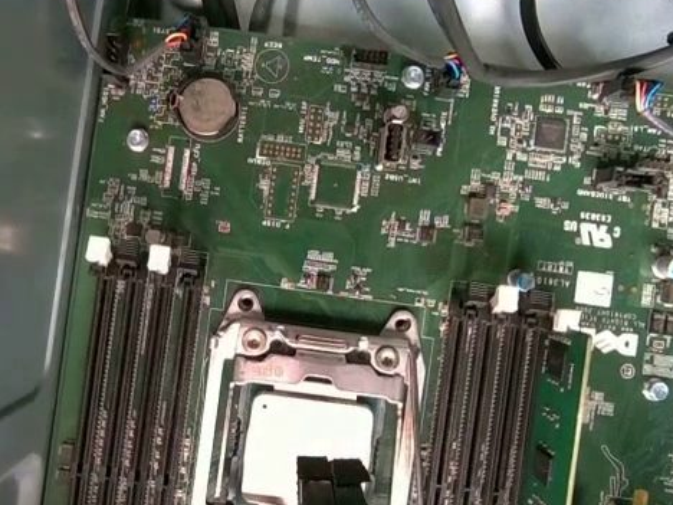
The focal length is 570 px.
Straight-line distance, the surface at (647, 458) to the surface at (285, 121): eighteen centimetres.
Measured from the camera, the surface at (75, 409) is twenty centimetres away.
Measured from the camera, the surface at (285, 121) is twenty centimetres away.
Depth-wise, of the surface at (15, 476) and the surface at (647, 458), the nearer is the surface at (15, 476).
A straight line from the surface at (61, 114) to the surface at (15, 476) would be twelve centimetres long.
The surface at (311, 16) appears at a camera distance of twenty-two centimetres.
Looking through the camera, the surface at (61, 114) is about eighteen centimetres away.
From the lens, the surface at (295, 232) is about twenty centimetres away.
